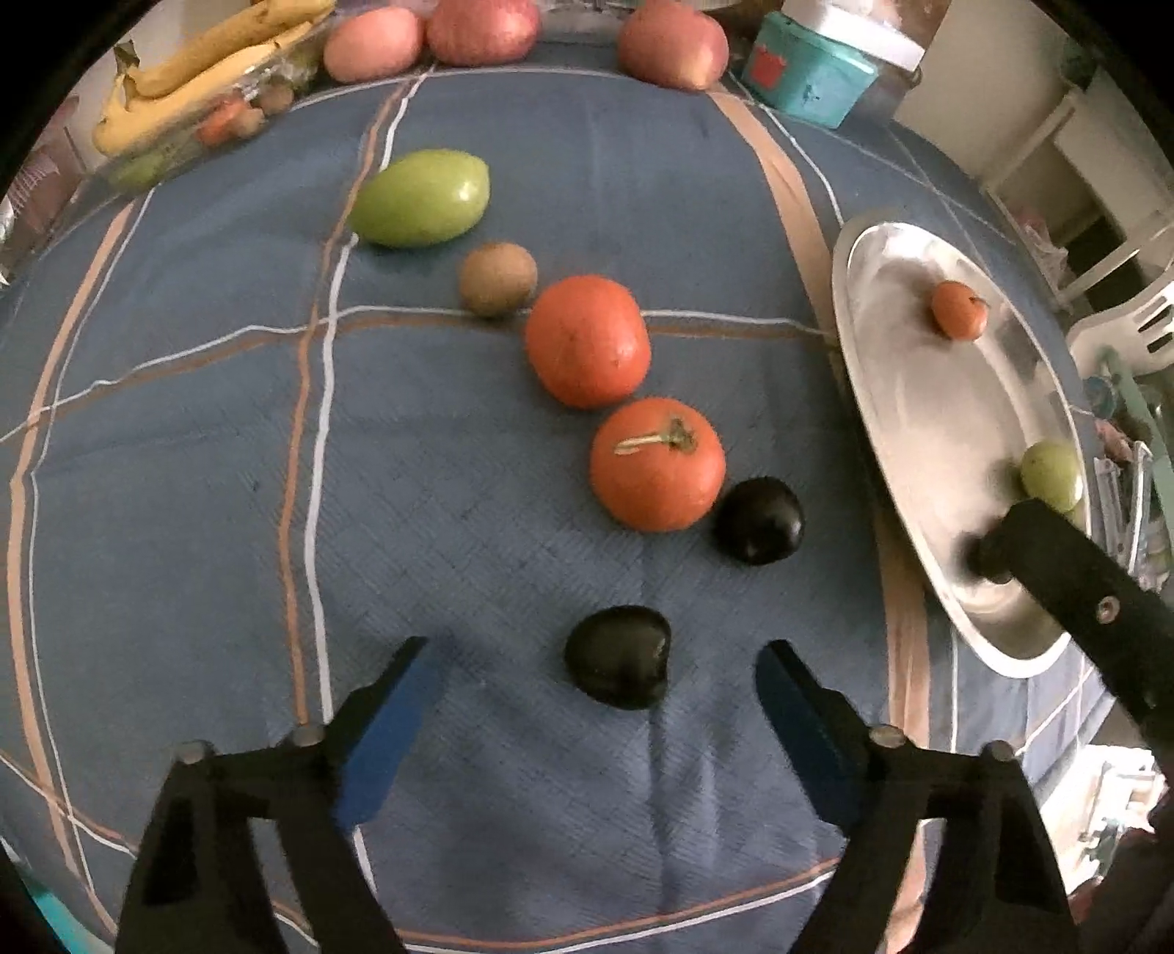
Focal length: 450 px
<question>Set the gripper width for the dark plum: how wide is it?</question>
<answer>About 26 millimetres.</answer>
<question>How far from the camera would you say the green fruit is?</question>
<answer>About 115 millimetres.</answer>
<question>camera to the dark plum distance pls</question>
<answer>About 104 millimetres.</answer>
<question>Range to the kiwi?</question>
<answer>About 122 millimetres.</answer>
